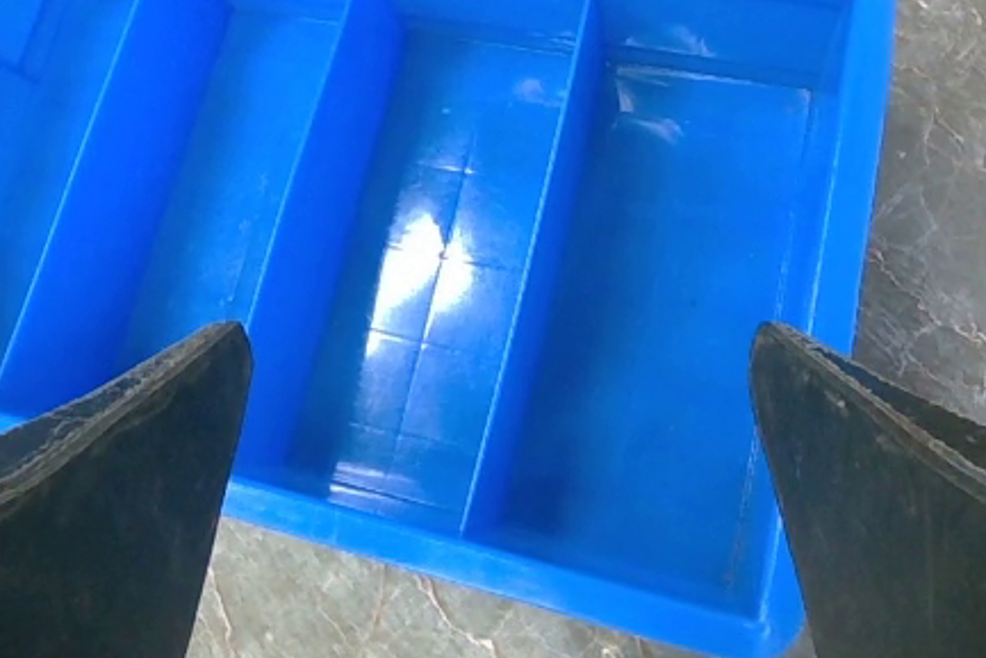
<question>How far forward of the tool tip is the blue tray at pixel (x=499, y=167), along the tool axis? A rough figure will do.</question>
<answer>16 cm.</answer>
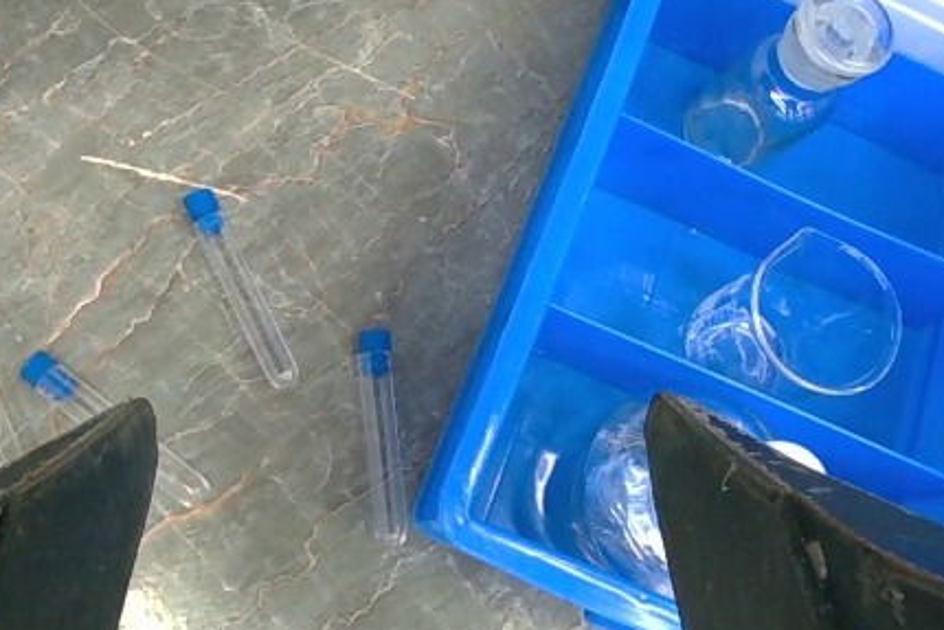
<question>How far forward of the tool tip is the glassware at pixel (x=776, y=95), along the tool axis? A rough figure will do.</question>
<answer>20 cm.</answer>
